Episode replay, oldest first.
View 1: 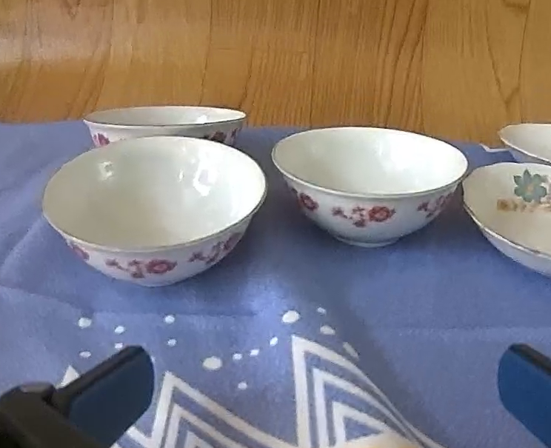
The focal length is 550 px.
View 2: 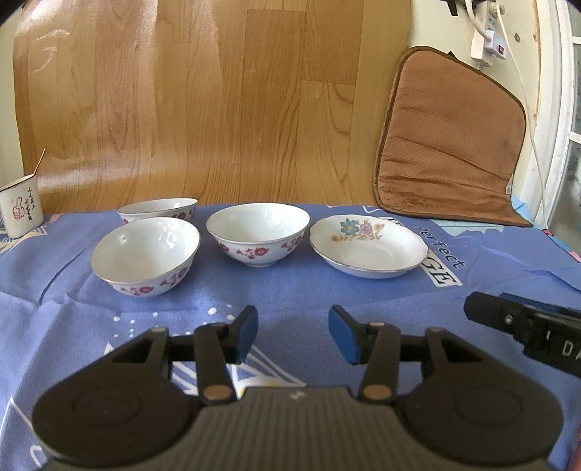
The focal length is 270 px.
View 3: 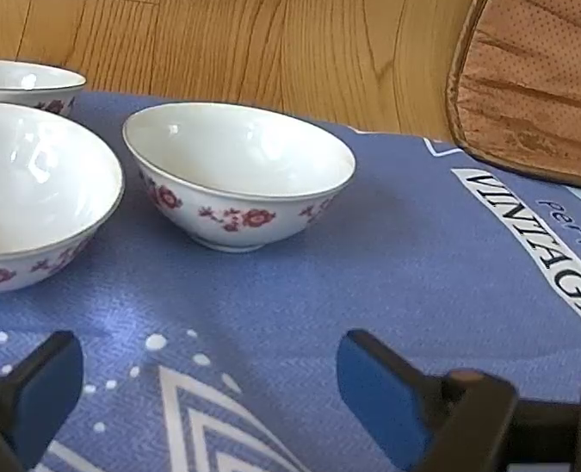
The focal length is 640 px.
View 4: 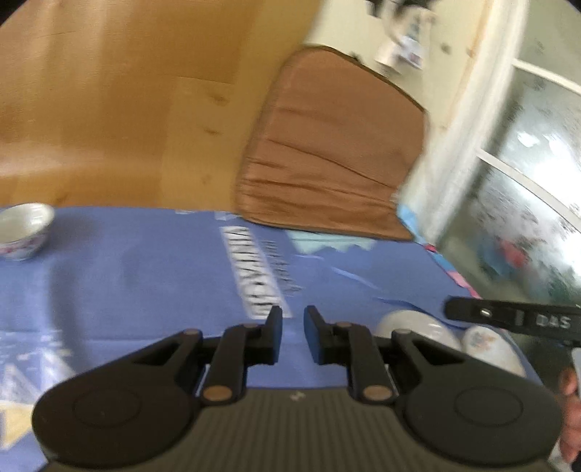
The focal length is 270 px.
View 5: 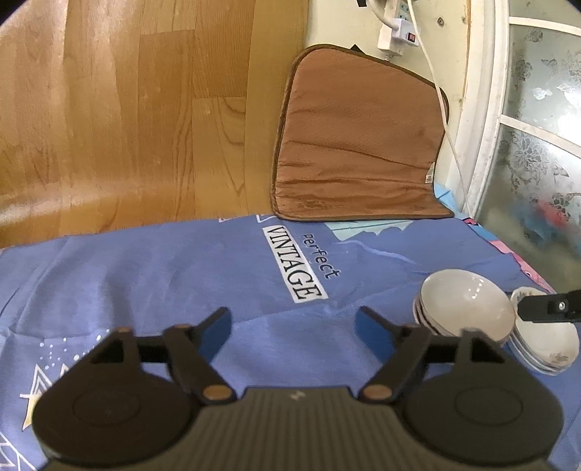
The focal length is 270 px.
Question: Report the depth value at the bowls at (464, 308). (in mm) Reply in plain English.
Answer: It's roughly 202 millimetres from the lens.

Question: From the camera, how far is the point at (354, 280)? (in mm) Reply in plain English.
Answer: Somewhere near 288 millimetres.

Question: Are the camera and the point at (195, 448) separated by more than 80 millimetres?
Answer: No.

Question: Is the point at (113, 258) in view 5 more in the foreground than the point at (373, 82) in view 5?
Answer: Yes.

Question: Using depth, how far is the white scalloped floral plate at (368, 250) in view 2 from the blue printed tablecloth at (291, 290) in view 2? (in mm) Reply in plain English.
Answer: I'd say 102 millimetres.

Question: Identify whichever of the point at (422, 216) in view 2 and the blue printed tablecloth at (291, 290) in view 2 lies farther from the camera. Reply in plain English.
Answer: It would be the point at (422, 216) in view 2.

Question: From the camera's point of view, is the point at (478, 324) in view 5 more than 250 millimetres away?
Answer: No.

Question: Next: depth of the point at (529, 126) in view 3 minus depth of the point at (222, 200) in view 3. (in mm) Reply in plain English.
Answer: by 262 millimetres

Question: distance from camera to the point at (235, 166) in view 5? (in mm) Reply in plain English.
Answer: 440 millimetres from the camera.

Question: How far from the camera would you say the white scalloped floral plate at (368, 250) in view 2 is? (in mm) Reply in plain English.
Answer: Roughly 270 millimetres from the viewpoint.

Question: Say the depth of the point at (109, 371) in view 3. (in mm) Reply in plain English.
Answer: It's 179 millimetres away.

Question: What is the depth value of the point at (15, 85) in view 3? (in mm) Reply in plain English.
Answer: Around 278 millimetres.

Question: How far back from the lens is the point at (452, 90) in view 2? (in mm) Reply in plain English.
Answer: Maybe 359 millimetres.

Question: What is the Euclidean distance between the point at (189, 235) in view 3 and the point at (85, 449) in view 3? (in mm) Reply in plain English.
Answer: 102 millimetres

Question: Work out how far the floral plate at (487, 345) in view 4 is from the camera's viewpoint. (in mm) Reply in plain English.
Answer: Close to 261 millimetres.

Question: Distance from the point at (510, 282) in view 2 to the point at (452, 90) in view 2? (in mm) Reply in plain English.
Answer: About 347 millimetres apart.

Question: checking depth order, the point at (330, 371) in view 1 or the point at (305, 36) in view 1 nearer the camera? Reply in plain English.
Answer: Looks like the point at (330, 371) in view 1.

